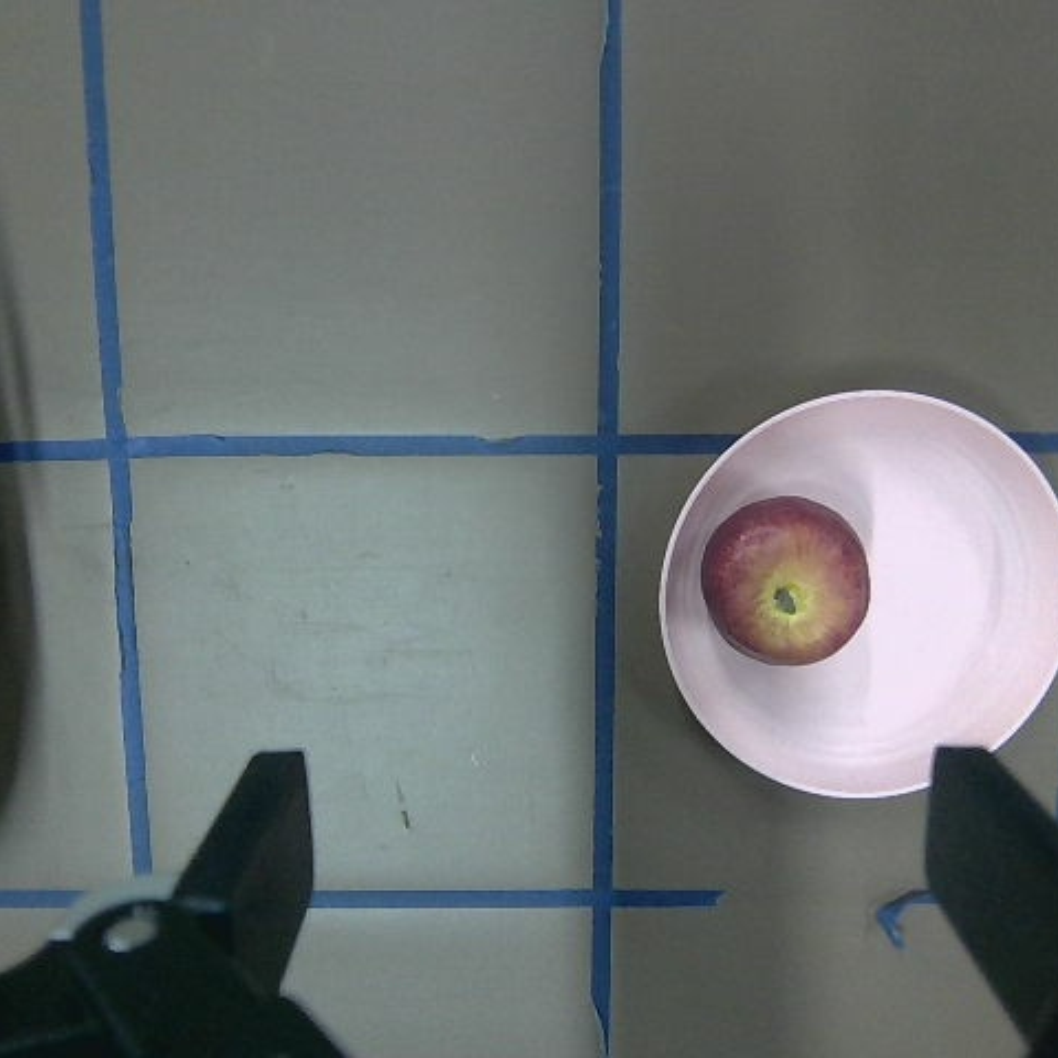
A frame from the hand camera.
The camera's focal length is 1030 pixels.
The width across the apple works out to 2.8 in.
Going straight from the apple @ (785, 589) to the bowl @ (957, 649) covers 5.1 in.
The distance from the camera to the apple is 17.2 in.
